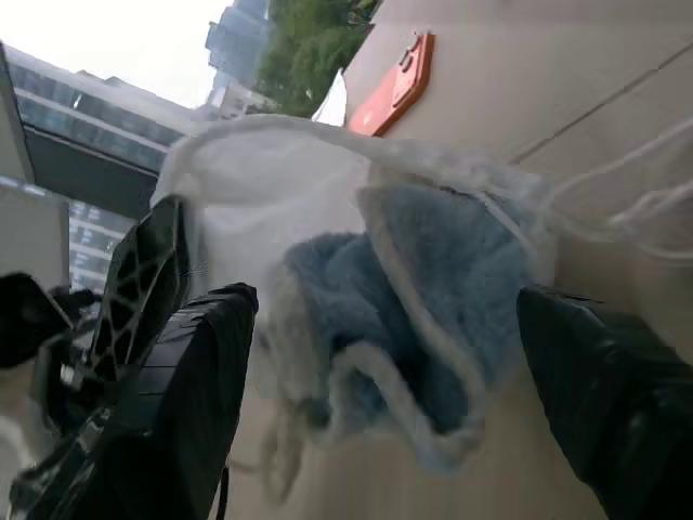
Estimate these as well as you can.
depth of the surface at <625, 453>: 6.3 centimeters
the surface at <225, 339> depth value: 7.9 centimeters
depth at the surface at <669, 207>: 11.9 centimeters
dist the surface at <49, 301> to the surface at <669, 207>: 24.8 centimeters
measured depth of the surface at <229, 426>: 7.9 centimeters
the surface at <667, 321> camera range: 11.3 centimeters
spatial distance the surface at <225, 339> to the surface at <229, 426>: 1.6 centimeters
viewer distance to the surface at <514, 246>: 11.2 centimeters
